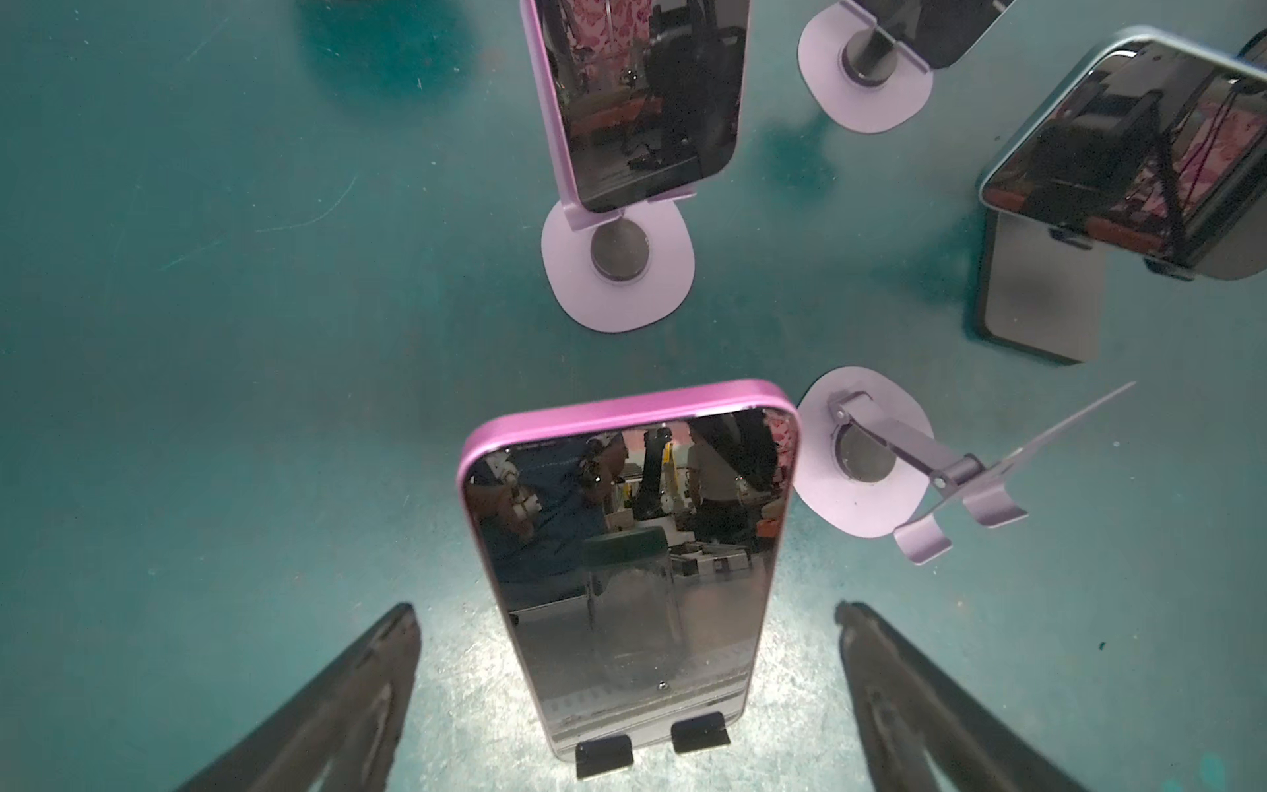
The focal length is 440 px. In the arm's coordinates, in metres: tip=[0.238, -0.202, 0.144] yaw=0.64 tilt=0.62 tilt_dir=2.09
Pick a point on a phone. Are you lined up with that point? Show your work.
Phone: at (631, 575)
Going straight down, the gripper lands at: (615, 608)
Offset right in the picture ≈ 0.004 m
Offset up in the picture ≈ 0.008 m
Picture right, in the arm's axes = (cos(yaw), sin(yaw)) = (cos(0.64), sin(0.64)) = (0.802, 0.597)
Picture up, in the arm's axes = (-sin(yaw), cos(yaw)) = (-0.597, 0.802)
Move = offset right × picture right + offset up × picture up = 0.004 × (0.802, 0.597) + 0.008 × (-0.597, 0.802) = (-0.002, 0.009) m
Target = tip + move = (0.238, -0.202) + (-0.002, 0.009) = (0.236, -0.193) m
Length of the move = √((-0.002)² + 0.009²) = 0.009 m
Lined up (within 0.02 m)? 0.009 < 0.02, so yes
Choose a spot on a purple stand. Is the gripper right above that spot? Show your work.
Purple stand: at (864, 108)
Going straight down, the gripper lands at: (615, 608)
Offset right in the picture ≈ 0.163 m
Offset up in the picture ≈ 0.233 m
Picture right, in the arm's axes = (cos(yaw), sin(yaw)) = (cos(0.64), sin(0.64)) = (0.802, 0.597)
Picture up, in the arm's axes = (-sin(yaw), cos(yaw)) = (-0.597, 0.802)
Move = offset right × picture right + offset up × picture up = 0.163 × (0.802, 0.597) + 0.233 × (-0.597, 0.802) = (-0.008, 0.284) m
Target = tip + move = (0.238, -0.202) + (-0.008, 0.284) = (0.230, 0.082) m
Length of the move = √((-0.008)² + 0.284²) = 0.284 m
Lined up (within 0.02 m)? 0.284 ≥ 0.02, so no
